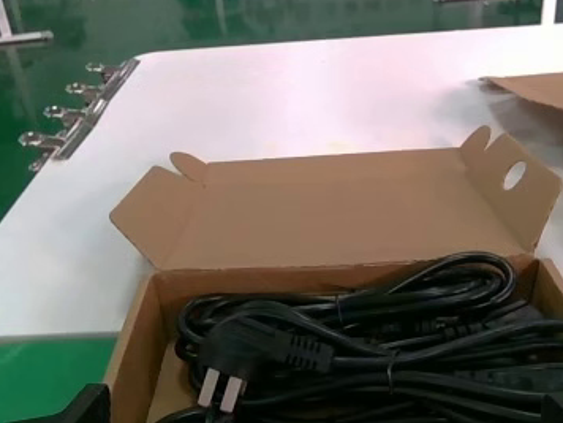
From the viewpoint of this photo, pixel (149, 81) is 777 millimeters away.
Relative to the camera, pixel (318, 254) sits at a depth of 393 millimeters.
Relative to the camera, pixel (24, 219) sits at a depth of 531 millimeters.
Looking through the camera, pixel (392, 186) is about 480 millimeters away.
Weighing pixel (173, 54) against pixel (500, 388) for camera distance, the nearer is pixel (500, 388).
